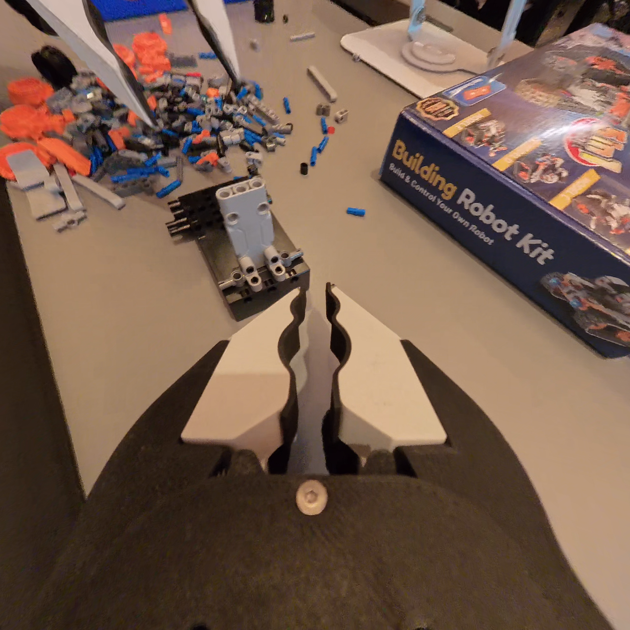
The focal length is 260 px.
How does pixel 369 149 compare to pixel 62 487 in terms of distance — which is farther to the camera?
pixel 369 149

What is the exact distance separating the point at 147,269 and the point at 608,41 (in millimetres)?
494

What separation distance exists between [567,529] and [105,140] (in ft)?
1.448

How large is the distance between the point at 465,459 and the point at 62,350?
223 millimetres

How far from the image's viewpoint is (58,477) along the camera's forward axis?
0.429ft

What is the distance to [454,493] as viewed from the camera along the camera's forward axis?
0.054 metres

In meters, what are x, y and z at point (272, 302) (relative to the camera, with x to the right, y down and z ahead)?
(-0.030, -0.008, 0.182)

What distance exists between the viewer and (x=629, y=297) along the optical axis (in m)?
0.150

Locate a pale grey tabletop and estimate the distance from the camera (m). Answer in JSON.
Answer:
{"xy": [392, 306], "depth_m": 0.192}

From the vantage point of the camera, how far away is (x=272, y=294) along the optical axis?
175 mm

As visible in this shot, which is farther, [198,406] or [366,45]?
[366,45]

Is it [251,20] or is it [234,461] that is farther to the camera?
[251,20]

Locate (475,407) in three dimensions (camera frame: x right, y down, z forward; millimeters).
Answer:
(43, 25, 71)

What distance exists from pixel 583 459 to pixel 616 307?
0.091 metres

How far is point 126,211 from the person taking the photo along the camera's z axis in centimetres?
22.1

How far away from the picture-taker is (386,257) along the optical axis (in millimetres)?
212

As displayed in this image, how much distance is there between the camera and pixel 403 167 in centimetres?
22.0

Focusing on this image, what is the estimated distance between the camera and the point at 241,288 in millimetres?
165

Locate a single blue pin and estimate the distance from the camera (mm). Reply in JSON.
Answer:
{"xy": [355, 211], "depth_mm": 227}

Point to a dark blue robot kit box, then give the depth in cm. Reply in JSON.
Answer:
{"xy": [511, 177], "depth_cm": 17.0}
